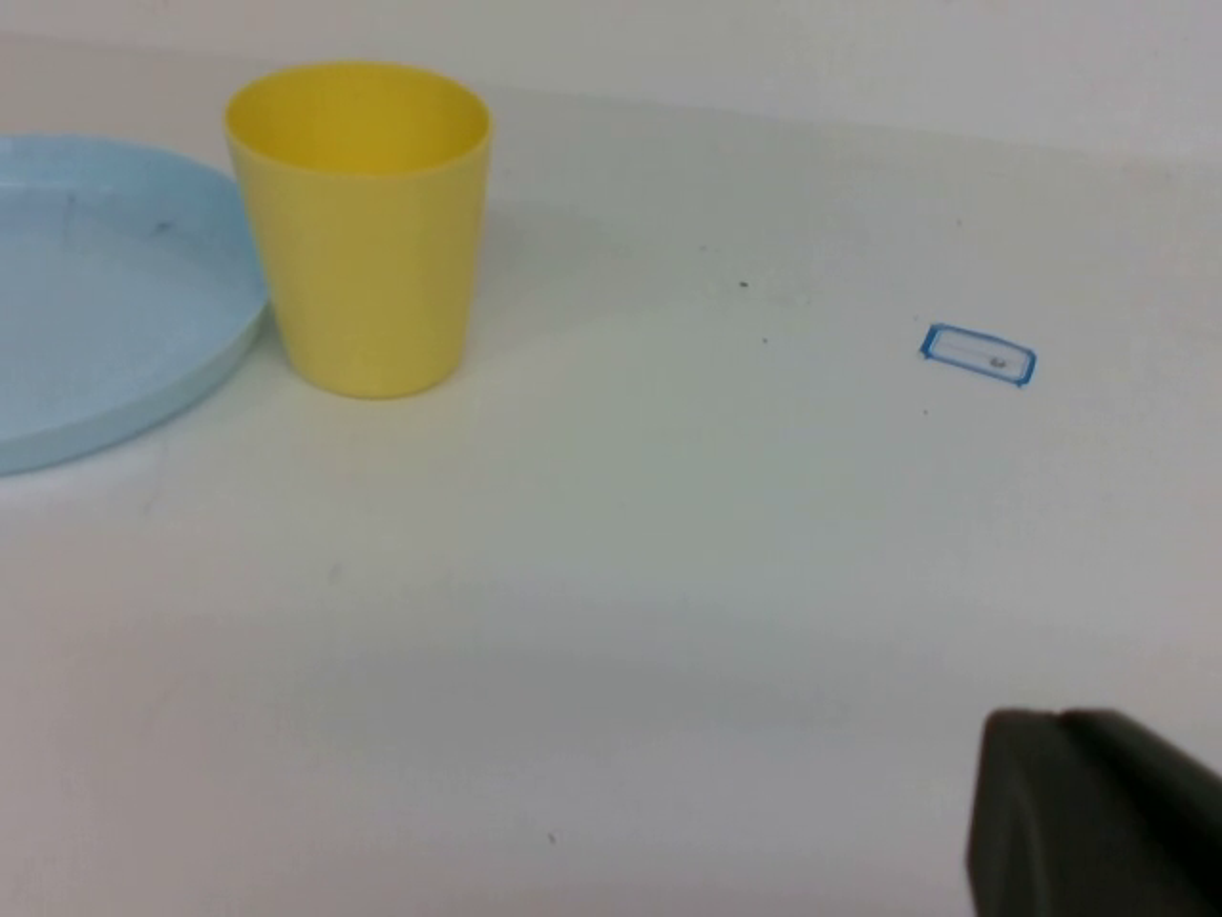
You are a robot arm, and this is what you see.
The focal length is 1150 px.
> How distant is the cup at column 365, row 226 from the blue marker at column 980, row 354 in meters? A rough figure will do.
0.23 meters
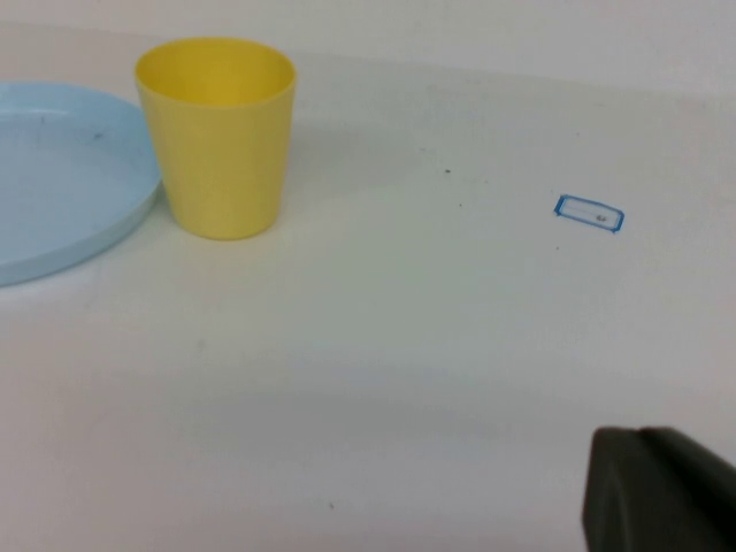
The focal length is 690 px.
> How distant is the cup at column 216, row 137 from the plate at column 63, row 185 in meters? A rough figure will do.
0.13 meters
